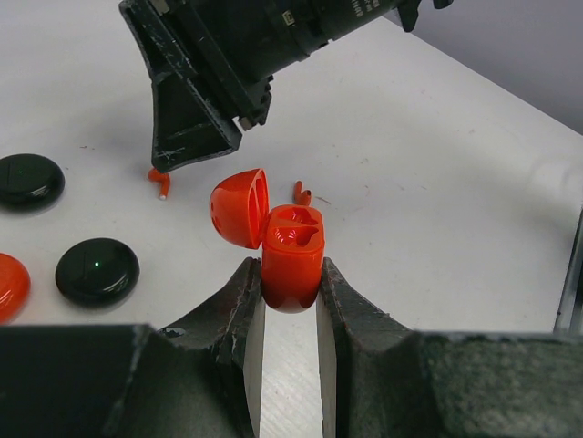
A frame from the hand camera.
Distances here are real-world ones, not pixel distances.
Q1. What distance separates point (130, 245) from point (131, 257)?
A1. 0.026m

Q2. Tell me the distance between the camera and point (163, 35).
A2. 0.192m

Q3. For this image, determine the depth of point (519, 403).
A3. 0.030m

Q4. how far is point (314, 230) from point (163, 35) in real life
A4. 0.147m

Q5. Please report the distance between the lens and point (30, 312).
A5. 0.218m

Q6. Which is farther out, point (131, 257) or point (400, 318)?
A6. point (400, 318)

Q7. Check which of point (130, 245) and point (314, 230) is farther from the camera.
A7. point (130, 245)

